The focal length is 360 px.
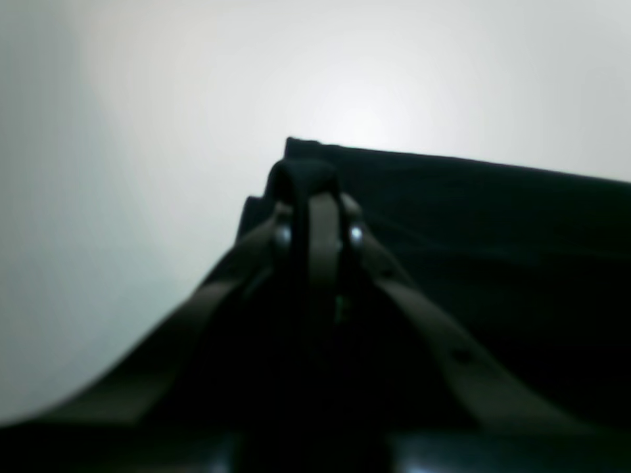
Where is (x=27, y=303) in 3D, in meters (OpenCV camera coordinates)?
(-0.162, 0.038, 0.196)

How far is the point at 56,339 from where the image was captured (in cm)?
19.3

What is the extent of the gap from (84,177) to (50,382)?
11.7 cm

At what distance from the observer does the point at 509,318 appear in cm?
18.5

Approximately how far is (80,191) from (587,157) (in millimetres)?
313

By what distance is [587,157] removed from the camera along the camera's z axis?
0.748ft

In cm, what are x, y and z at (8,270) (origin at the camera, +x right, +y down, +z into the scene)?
(-17.6, 1.9, 19.9)

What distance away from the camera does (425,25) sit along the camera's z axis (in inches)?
9.40

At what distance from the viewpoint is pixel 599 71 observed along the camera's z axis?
23.8 cm

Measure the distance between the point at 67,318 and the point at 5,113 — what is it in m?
0.132

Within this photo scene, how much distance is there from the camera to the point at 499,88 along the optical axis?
0.766ft

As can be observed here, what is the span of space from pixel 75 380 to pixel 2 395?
4.0 centimetres

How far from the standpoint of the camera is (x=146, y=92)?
221 mm

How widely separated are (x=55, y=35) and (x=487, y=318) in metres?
0.308

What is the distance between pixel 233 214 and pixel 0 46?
7.28 inches

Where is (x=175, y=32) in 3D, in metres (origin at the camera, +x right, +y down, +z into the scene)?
(-0.090, -0.131, 0.227)

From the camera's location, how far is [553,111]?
0.764ft

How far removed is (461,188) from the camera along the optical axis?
8.22 inches
